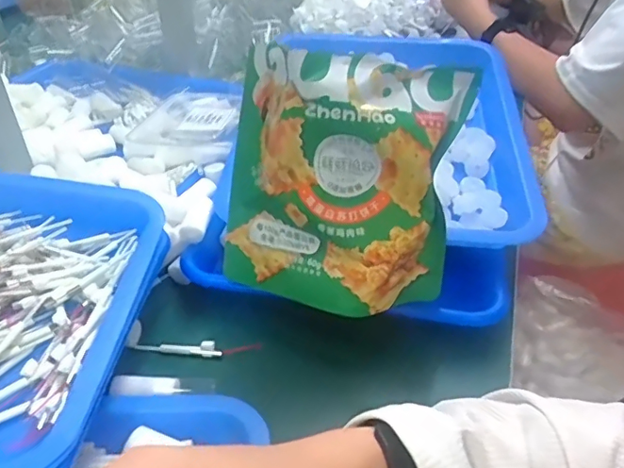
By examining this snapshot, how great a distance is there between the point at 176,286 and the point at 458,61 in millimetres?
379

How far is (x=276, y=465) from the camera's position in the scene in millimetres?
194

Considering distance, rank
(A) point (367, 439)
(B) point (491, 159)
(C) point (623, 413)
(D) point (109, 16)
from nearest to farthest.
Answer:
(A) point (367, 439), (C) point (623, 413), (B) point (491, 159), (D) point (109, 16)

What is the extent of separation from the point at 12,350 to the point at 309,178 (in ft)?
0.665

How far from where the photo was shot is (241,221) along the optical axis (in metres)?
0.378

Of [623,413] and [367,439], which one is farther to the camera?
[623,413]

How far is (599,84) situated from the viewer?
63.7 cm

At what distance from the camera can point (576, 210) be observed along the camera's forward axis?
2.896 ft

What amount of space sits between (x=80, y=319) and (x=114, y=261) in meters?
0.045

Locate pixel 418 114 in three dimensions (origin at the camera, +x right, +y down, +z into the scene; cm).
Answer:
(6.4, -7.2, 32.1)

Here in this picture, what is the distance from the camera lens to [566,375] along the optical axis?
35.56 inches

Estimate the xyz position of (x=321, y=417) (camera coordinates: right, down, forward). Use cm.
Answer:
(0.7, 12.4, 35.9)

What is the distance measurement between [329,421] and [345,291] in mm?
90

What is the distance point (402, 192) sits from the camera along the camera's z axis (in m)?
0.334

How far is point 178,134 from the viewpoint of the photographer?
0.553m

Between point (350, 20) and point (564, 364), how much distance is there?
67.9 cm

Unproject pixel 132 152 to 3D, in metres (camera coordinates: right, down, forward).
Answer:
(-0.185, -0.084, 0.550)

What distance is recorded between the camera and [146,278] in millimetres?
355

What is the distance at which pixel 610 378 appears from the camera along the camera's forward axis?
923 mm

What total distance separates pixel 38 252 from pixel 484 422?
294 mm

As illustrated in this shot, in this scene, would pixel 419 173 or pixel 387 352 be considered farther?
pixel 387 352

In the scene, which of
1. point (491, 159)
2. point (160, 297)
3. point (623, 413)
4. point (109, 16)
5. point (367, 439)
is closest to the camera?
point (367, 439)

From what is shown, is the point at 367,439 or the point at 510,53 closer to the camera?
the point at 367,439
